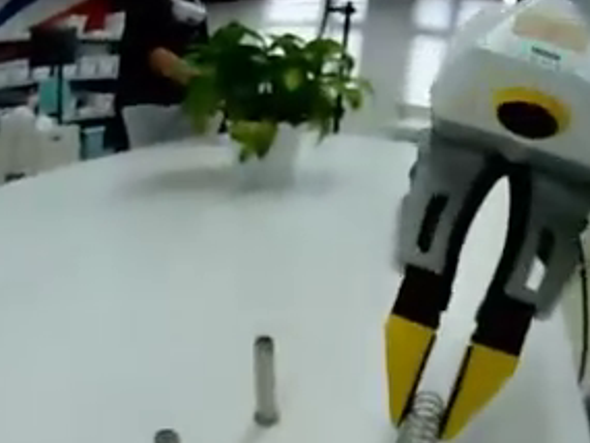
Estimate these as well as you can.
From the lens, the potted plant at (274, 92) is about 81.2 cm away.
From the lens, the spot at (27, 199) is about 81.1 cm away.
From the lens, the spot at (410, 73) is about 444.6 cm away.
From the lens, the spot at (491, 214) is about 78.5 cm away.
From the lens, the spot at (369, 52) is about 454.1 cm away.
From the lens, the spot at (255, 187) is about 86.5 cm away.
